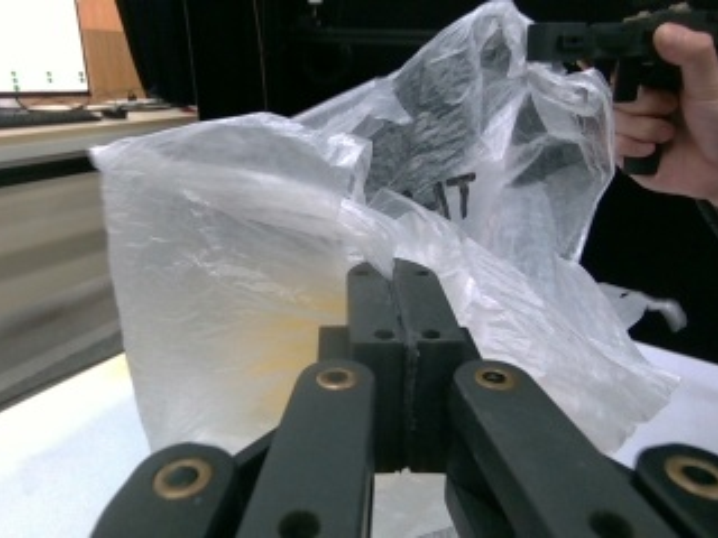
**Question:** What is the depth value of the point at (x=113, y=110)?
A) 1.67 m
B) 3.14 m
C) 0.89 m
**Answer:** A)

**Question:** What is the depth value of the point at (x=97, y=249)?
A) 1.66 m
B) 2.33 m
**Answer:** A)

**Question:** What is the depth value of the point at (x=88, y=413)?
A) 0.25 m
B) 0.14 m
C) 0.08 m
D) 0.43 m
**Answer:** D)

**Question:** What is the depth value of the point at (x=102, y=312)?
A) 0.99 m
B) 1.90 m
**Answer:** B)

